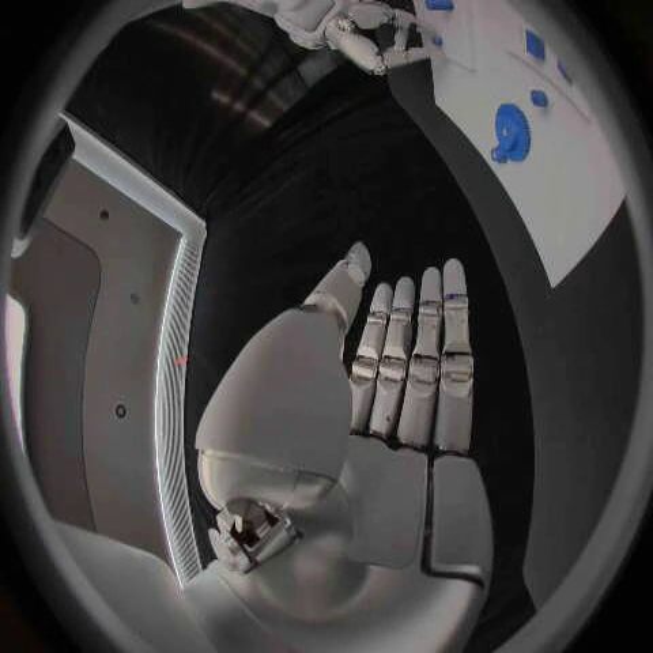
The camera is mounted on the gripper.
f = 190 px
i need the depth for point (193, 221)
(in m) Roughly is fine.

1.43

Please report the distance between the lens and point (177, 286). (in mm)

1261

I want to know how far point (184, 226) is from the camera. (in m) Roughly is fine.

1.34

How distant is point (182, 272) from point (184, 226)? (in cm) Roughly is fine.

39

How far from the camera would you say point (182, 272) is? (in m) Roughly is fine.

1.31

